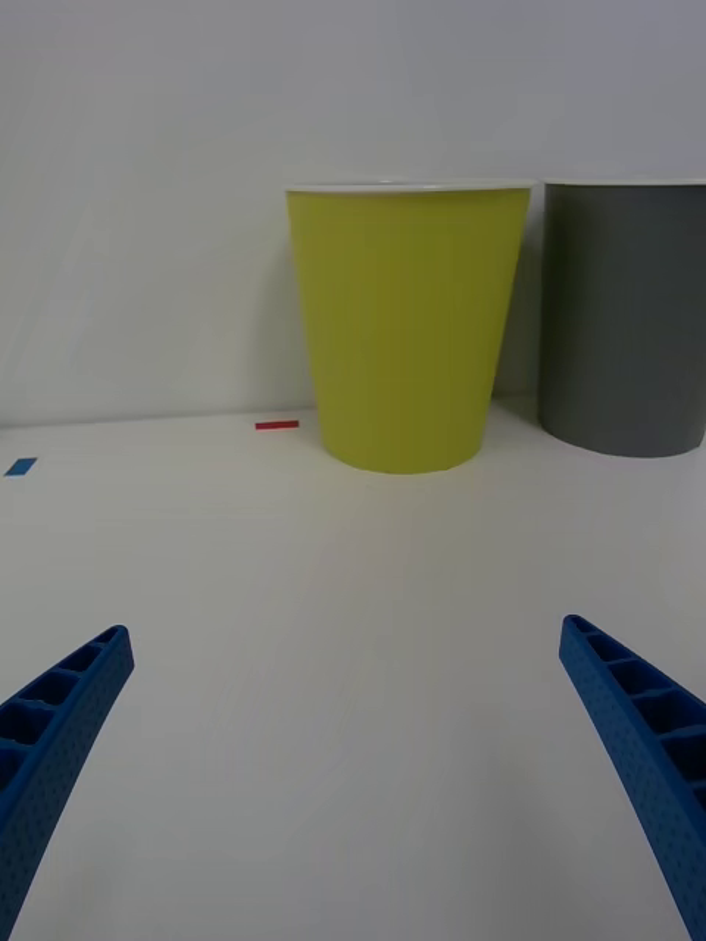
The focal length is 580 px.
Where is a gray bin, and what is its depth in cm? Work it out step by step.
Position in the image: (627, 324)
Opposite edges: (622, 184), (622, 453)
Size in pixels = 453 - 184 = 269 px
True size: about 22.6 cm
Distance = focal length * true size / size in pixels = 580 * 22.6 / 269 = 48.7 cm
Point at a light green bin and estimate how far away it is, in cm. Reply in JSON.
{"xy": [405, 331], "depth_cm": 43.9}
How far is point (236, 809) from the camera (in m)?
0.24
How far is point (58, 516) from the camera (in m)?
0.46
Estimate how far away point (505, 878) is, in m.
0.22
